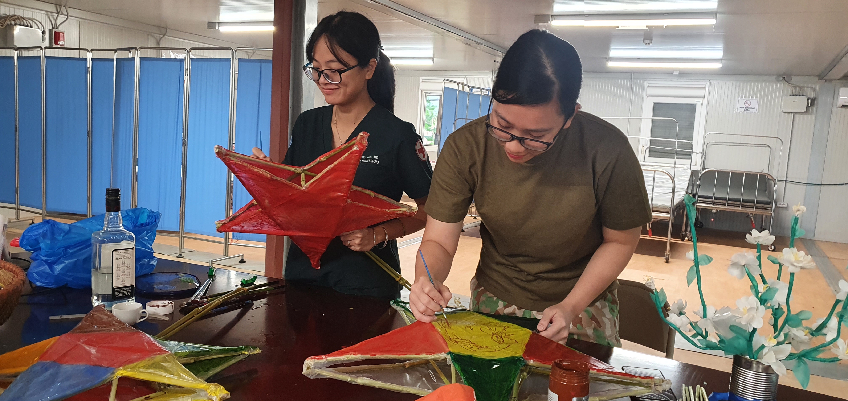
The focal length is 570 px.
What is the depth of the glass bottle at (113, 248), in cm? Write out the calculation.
Endpoints: (110, 188), (110, 309)
True size ≈ 29.8 cm
Size in the image = 309 − 188 = 121 px
Distance from the camera = focal length × true size ÷ size in the image = 570 × 29.8 ÷ 121 = 140.4 cm
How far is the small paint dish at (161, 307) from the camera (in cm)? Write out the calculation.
Endpoints: (145, 307), (174, 307)
True size ≈ 6.8 cm
Size in the image = 174 − 145 = 29 px
Distance from the camera = focal length × true size ÷ size in the image = 570 × 6.8 ÷ 29 = 133.7 cm
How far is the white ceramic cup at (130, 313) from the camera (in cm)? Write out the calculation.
Endpoints: (114, 315), (147, 312)
True size ≈ 7.5 cm
Size in the image = √((147 − 114)² + (315 − 312)²) = 33 px
Distance from the camera = focal length × true size ÷ size in the image = 570 × 7.5 ÷ 33 = 129.5 cm
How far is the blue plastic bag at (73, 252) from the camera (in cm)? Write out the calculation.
Endpoints: (20, 246), (157, 228)
True size ≈ 37.8 cm
Size in the image = √((157 − 20)² + (246 − 228)²) = 138 px
Distance from the camera = focal length × true size ÷ size in the image = 570 × 37.8 ÷ 138 = 156.1 cm
